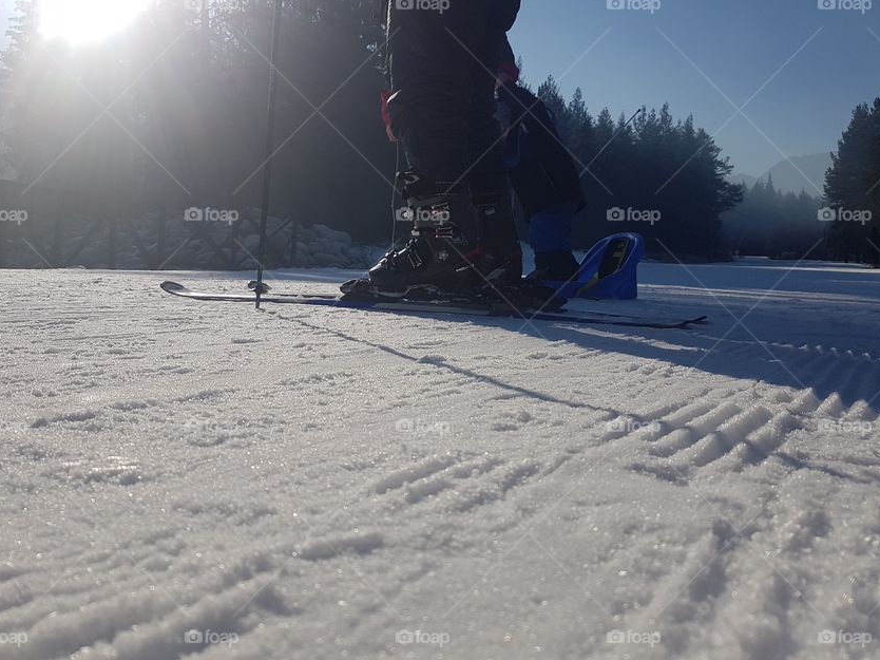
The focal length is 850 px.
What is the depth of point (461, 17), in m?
2.279
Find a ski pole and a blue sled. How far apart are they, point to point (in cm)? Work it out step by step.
Ski pole: pixel (272, 96), depth ≈ 265.0 cm
Blue sled: pixel (607, 269), depth ≈ 303.4 cm
Difference in the image plane ≈ 125.8 cm
Depth difference = 303.4 − 265.0 = 38.4 cm
Total distance = √(difference in the image plane² + depth difference²) = √(125.8² + 38.4²) = 131.5 cm
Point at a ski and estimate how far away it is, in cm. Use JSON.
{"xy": [435, 306], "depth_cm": 220.5}
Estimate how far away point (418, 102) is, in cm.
227.9
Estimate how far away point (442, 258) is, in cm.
229.9
